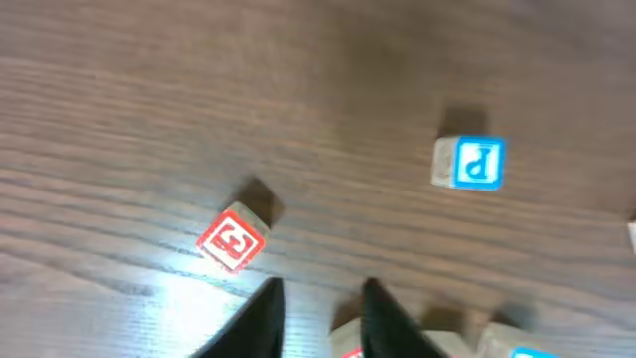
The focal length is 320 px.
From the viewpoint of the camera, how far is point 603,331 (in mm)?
235

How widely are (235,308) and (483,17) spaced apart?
0.25 meters

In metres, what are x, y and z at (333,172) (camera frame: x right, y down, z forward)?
(0.008, -0.005, 0.213)

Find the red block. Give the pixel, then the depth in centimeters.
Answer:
(232, 242), 18.2 centimeters

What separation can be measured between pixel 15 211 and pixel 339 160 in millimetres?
207

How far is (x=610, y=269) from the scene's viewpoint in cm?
23.2

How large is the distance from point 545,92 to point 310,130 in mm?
162

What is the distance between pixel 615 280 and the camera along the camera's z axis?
0.23 m

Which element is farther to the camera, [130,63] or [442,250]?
[442,250]

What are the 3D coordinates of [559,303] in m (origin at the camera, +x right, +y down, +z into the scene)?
(0.173, 0.090, 0.231)

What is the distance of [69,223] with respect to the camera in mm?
204

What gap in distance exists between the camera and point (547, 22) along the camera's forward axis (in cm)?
21.4

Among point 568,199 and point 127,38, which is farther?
point 568,199

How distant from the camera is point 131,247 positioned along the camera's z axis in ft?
0.68

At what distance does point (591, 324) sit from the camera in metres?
0.23

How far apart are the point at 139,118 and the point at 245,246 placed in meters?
0.11

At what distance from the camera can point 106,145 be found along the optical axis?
0.662 ft
